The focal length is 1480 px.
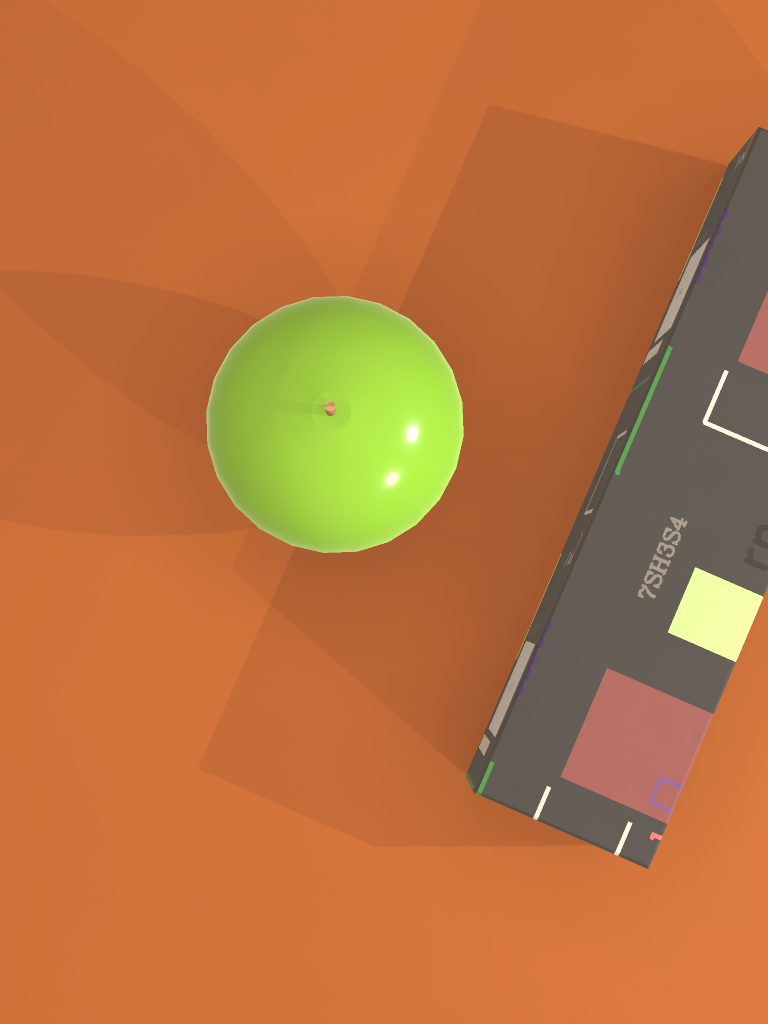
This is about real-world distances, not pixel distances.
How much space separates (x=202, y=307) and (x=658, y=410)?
13.3 cm

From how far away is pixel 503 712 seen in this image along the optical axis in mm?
391

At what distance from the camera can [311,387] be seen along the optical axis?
14.19 inches

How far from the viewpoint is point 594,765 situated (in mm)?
381

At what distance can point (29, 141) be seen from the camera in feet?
1.398

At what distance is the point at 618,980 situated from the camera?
41.4 cm

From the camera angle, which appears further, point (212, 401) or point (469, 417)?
point (469, 417)

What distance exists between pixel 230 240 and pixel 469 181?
0.232 feet

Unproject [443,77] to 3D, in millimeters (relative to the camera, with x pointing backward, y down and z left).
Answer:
(-427, -125, -17)

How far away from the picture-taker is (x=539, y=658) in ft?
1.254

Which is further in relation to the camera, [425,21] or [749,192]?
[425,21]

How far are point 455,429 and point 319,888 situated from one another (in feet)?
0.450

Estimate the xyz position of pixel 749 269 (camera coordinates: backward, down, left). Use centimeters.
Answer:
(-38.8, -6.4, -9.6)

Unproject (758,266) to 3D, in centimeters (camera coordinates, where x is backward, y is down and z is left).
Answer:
(-38.8, -6.4, -9.8)

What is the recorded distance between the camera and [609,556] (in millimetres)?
384

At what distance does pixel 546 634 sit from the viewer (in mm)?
383

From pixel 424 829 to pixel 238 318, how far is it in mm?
154

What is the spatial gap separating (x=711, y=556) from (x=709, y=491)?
17 millimetres

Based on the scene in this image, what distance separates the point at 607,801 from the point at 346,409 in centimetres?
12.1

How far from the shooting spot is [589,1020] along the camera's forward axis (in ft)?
1.356

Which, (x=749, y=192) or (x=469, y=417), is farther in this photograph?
(x=469, y=417)
